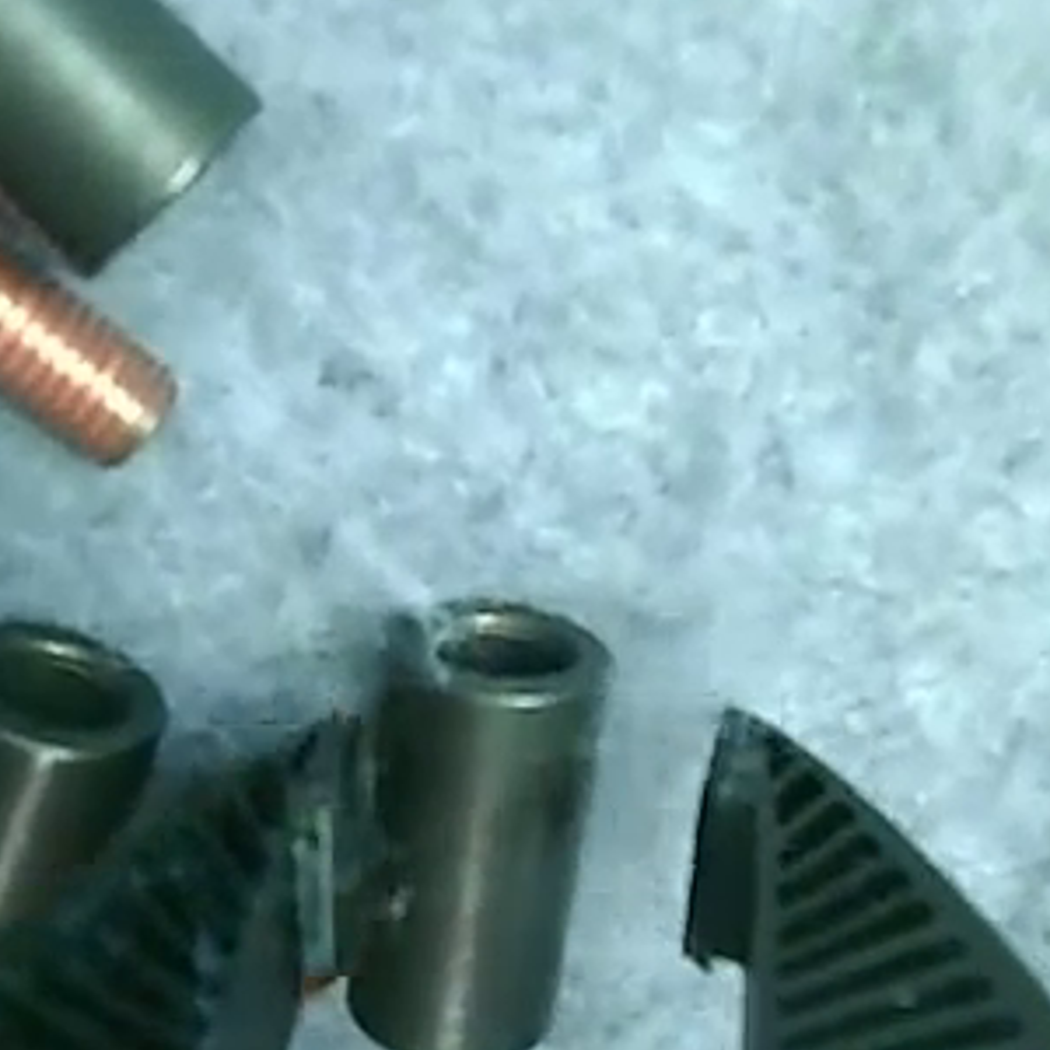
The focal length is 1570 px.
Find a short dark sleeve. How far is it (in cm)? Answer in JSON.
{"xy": [481, 862], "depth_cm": 11.4}
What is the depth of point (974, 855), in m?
0.141
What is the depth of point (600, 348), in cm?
12.4
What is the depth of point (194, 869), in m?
0.107
